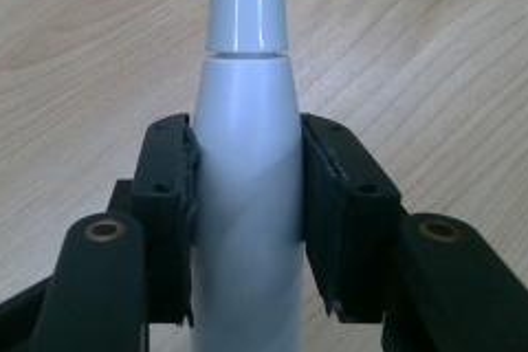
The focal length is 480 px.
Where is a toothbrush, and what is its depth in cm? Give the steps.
Location: (245, 119)
Edge pixels: (194, 127), (300, 127)
Apparent span = 300 - 194 = 106 px
True span ≈ 2.1 cm
Distance = focal length · true span / apparent span = 480 · 2.1 / 106 = 9.5 cm
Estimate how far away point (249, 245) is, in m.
0.093
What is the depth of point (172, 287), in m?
0.079
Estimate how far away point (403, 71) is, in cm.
21.2
